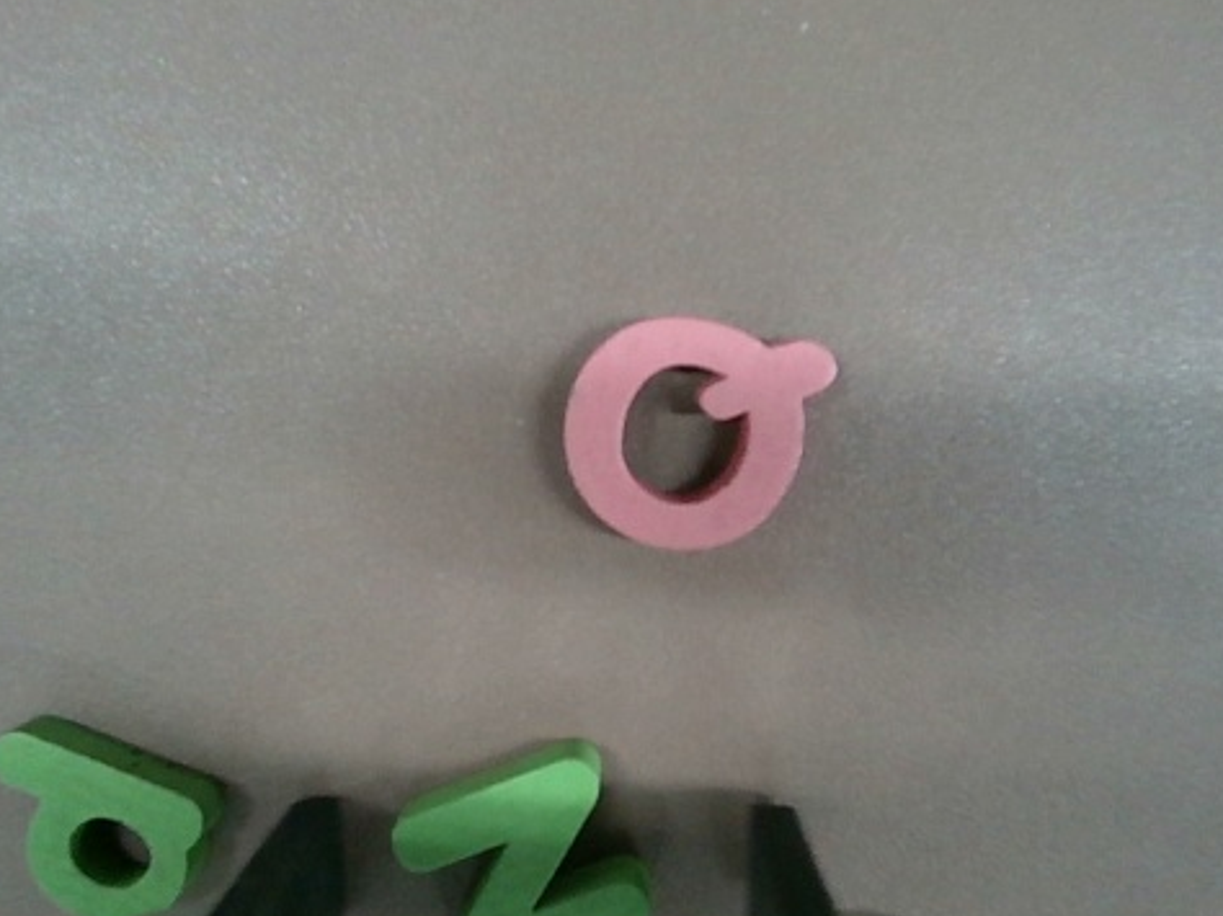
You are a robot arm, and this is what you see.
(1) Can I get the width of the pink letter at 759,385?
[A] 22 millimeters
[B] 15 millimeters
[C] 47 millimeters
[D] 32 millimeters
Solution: [D]
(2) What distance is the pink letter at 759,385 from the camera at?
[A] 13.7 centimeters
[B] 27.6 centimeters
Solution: [A]
